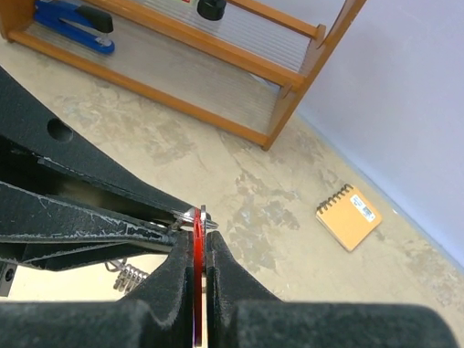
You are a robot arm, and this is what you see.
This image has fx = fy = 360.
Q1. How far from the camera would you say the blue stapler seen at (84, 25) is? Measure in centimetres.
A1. roughly 62.4 cm

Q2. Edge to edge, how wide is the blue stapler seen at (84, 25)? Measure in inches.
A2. roughly 2.5 in

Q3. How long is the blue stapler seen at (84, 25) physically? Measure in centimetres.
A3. roughly 14.0 cm

